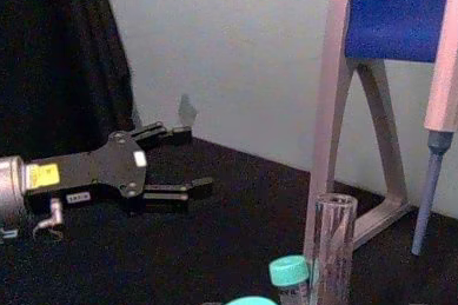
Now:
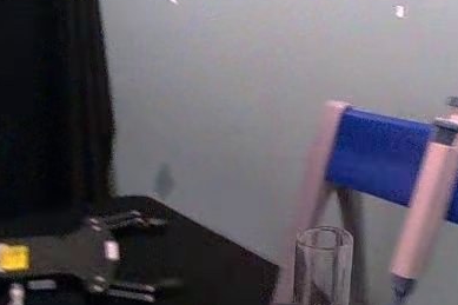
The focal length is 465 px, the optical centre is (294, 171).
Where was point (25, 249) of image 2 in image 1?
[56, 166]
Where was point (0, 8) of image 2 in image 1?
out of view
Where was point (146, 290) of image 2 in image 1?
[179, 190]
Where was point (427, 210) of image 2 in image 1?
[456, 56]
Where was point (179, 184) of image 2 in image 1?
[200, 111]
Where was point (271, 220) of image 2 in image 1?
[297, 128]
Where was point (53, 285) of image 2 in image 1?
[88, 197]
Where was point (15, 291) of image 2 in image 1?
[54, 205]
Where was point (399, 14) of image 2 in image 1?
out of view
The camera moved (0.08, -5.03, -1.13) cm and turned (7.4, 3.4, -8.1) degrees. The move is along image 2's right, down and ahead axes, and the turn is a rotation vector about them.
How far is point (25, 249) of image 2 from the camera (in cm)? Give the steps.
In image 1: (56, 166)
Lens distortion: small
Corrected for the turn = (56, 166) rotated by (-7.4, -3.4, 8.1) degrees = (18, 190)
Parallax in y = 190 - 249 = -59 px
Pixels from centre = 190 - 171 = 19 px
Depth = (focal length · move down - pixels from centre · move ahead) / parallax = (465 · (-5.03) - 19 · (-1.13)) / (-59) = (-2338.95 - (-21.47)) / (-59) = -2317.48 / (-59) = 39.3 cm
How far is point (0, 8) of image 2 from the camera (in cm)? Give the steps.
In image 1: out of view, so can't triangulate
Depth by eye ≈ 87.0 cm
